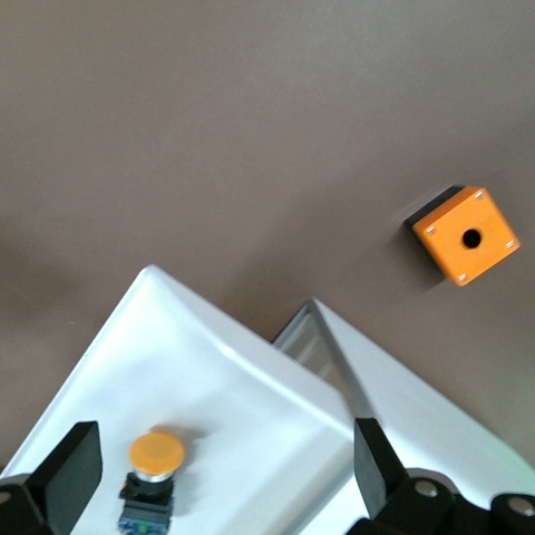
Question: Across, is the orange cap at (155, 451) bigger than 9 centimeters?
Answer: Nope.

